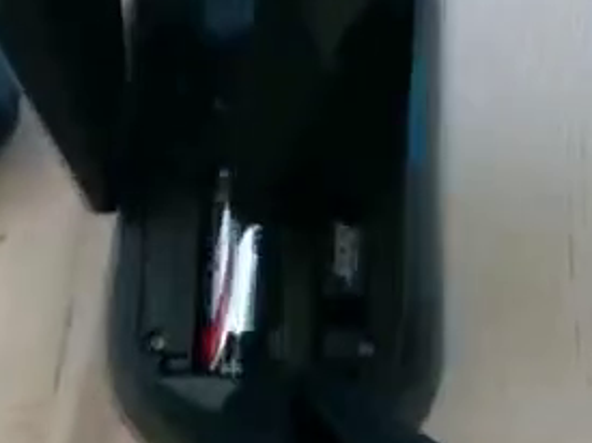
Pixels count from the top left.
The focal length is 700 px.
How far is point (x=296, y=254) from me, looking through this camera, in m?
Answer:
0.121 m
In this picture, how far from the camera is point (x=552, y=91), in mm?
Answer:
156 mm
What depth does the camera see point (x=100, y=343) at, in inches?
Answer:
5.6 in
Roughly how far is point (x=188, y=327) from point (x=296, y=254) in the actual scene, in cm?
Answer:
2.2 cm
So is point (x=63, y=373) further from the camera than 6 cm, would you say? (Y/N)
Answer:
Y
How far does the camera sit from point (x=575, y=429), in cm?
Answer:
12.6 cm
